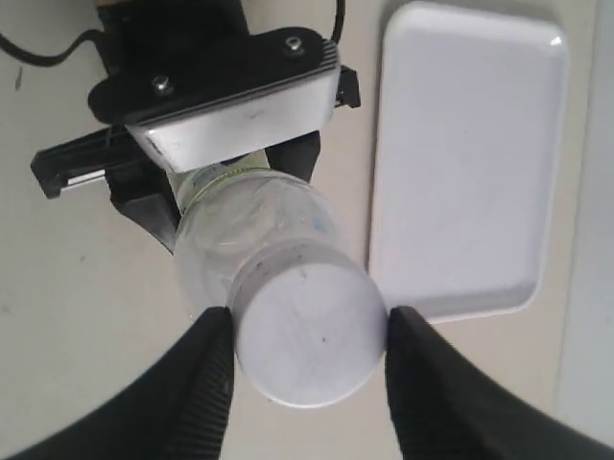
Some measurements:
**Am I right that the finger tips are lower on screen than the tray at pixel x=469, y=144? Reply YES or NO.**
YES.

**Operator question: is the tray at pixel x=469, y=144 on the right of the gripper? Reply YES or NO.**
YES

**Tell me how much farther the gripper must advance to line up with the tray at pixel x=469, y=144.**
Close to 0.308 metres.

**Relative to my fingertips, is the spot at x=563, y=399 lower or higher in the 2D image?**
The spot at x=563, y=399 is lower in the 2D image.

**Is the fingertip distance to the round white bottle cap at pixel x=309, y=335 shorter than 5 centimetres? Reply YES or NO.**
YES

